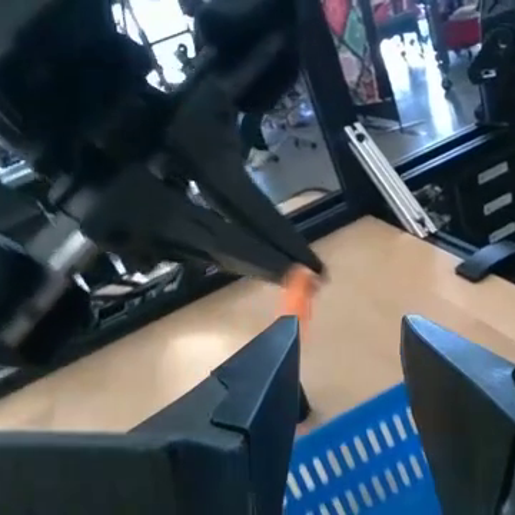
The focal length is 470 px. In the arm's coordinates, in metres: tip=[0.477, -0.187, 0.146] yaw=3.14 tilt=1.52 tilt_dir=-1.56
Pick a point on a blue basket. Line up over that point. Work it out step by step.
Blue basket: pixel (358, 465)
Where the gripper would land: below the image
Offset right in the image ≈ -0.029 m
Offset up in the image ≈ 0.072 m
Image right, in the arm's axes = (cos(yaw), sin(yaw)) = (cos(3.14), sin(3.14)) = (-1.000, 0.002)
Image up, in the arm's axes = (-sin(yaw), cos(yaw)) = (-0.002, -1.000)
Move = offset right × image right + offset up × image up = -0.029 × (-1.000, 0.002) + 0.072 × (-0.002, -1.000) = (0.029, -0.072) m
Target = tip + move = (0.477, -0.187) + (0.029, -0.072) = (0.506, -0.259) m
Length of the move = √(0.029² + (-0.072)²) = 0.078 m
Lined up before moving (within 0.02 m)? 0.078 ≥ 0.02, so no
